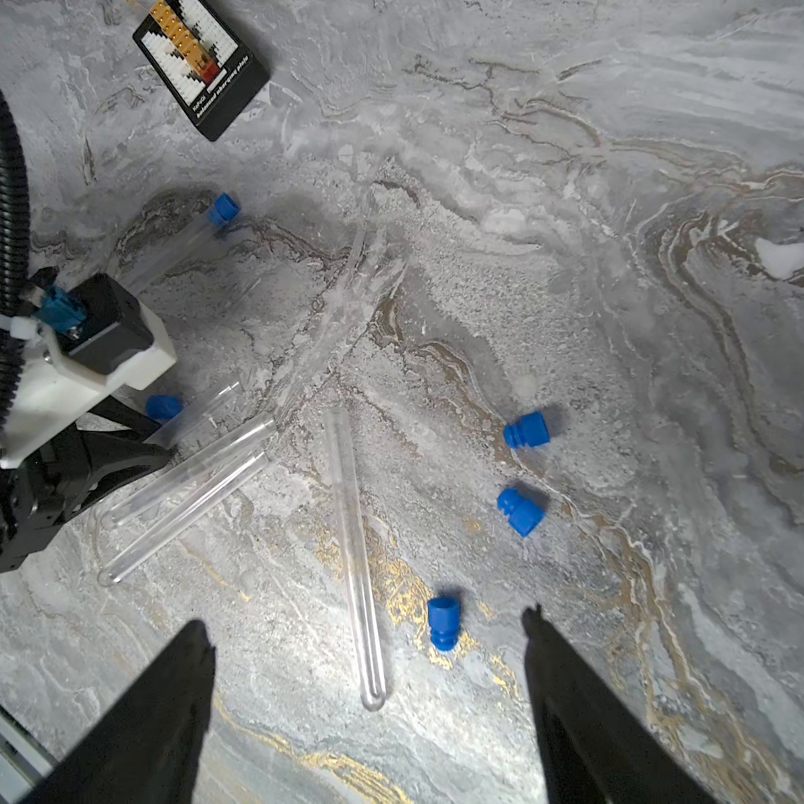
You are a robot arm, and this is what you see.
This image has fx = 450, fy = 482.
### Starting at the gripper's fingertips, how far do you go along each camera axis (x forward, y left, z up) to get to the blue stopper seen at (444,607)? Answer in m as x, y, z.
(0.130, -0.035, -0.049)

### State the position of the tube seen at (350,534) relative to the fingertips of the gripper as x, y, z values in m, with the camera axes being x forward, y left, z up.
(0.166, 0.014, -0.025)

